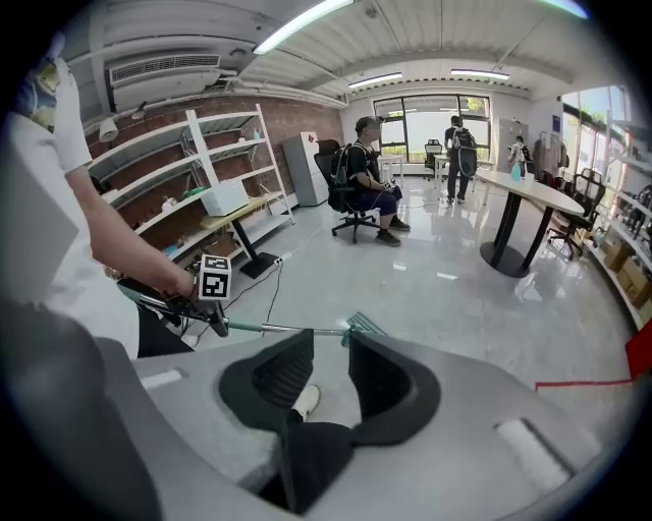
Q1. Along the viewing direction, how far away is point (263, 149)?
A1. Looks like 207.8 cm.

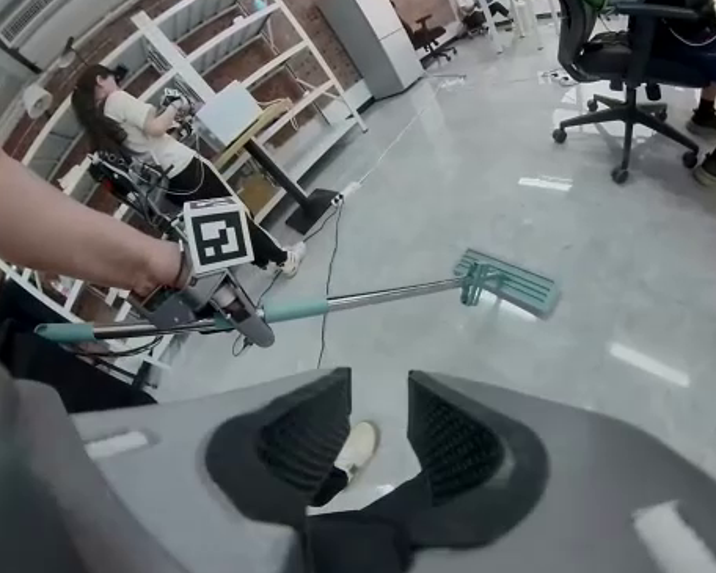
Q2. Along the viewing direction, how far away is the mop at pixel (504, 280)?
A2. Looks like 64.8 cm.

